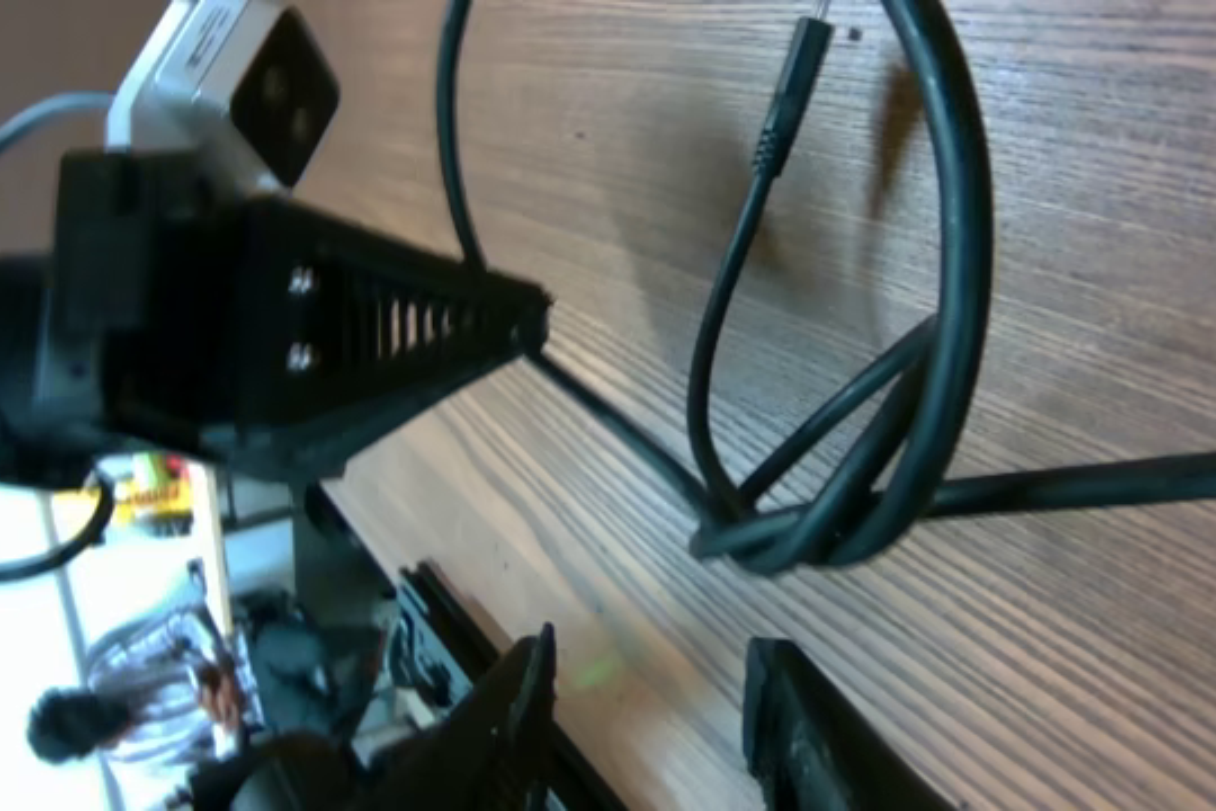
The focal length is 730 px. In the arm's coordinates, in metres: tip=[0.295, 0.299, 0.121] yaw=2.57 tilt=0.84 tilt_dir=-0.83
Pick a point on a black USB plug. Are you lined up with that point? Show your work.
Black USB plug: at (814, 32)
Spot straight below the gripper: (1047, 460)
Error right in the picture: about -0.065 m
Error up in the picture: about 0.107 m
Picture right, in the arm's axes = (cos(yaw), sin(yaw)) = (cos(2.57), sin(2.57)) = (-0.841, 0.541)
Picture up, in the arm's axes = (-sin(yaw), cos(yaw)) = (-0.541, -0.841)
Move = error right * picture right + error up * picture up = -0.065 * (-0.841, 0.541) + 0.107 * (-0.541, -0.841) = (-0.003, -0.125) m
Target = tip + move = (0.295, 0.299) + (-0.003, -0.125) = (0.292, 0.174) m
Distance to move = sqrt((-0.003)^2 + (-0.125)^2) = 0.125 m
Lined up (within 0.02 m)? 0.125 >= 0.02, so no
